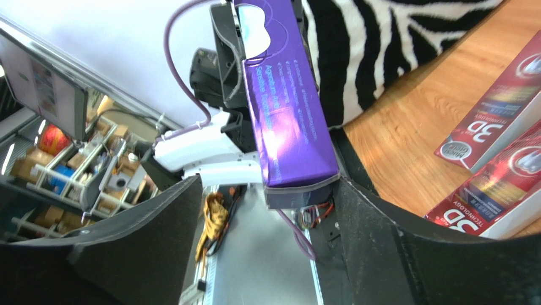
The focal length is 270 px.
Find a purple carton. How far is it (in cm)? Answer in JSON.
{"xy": [297, 158], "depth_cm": 14.3}
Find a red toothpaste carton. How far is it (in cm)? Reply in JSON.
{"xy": [502, 115], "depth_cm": 31.8}
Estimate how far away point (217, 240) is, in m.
0.839
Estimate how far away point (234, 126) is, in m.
0.380
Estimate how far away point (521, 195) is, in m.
0.263
